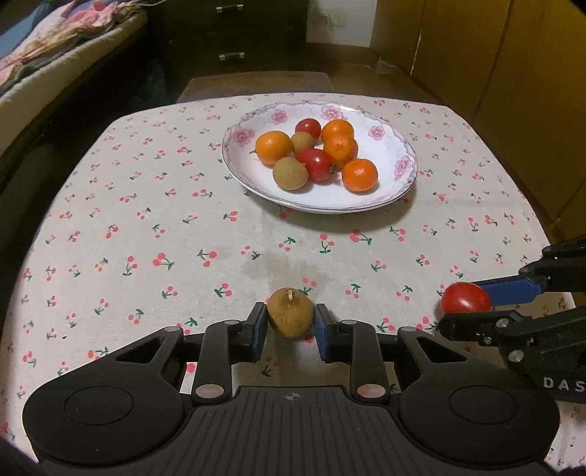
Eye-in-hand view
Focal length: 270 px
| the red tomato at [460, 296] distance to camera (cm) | 14.5 |
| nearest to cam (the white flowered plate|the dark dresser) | white flowered plate |
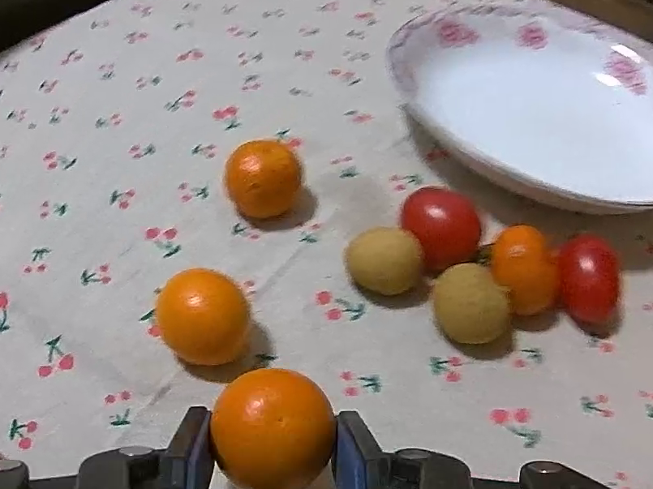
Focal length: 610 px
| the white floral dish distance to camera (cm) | 31.7 |
